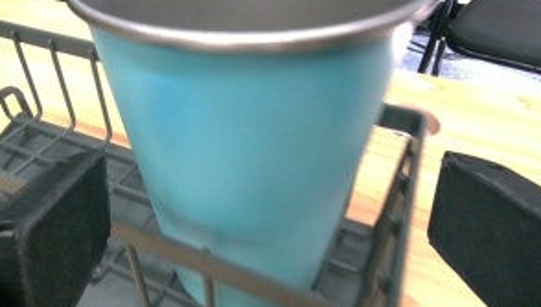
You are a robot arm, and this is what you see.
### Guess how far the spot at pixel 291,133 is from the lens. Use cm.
approx. 8.4 centimetres

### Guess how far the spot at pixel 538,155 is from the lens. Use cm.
approx. 30.9 centimetres

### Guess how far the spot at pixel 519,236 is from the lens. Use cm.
approx. 7.2 centimetres

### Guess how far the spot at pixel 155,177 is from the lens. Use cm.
approx. 10.5 centimetres

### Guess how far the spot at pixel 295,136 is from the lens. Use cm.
approx. 8.5 centimetres

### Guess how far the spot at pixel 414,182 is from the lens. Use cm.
approx. 12.7 centimetres

